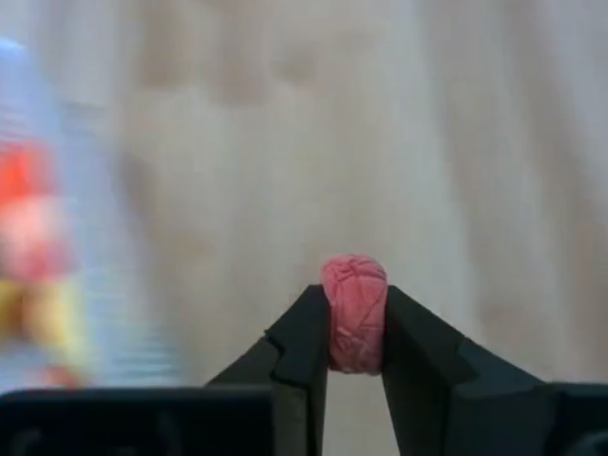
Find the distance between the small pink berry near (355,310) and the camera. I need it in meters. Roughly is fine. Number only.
0.09

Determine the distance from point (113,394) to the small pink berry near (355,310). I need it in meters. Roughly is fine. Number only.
0.06

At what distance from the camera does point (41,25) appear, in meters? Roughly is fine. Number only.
0.36

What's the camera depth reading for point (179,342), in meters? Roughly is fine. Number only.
0.26

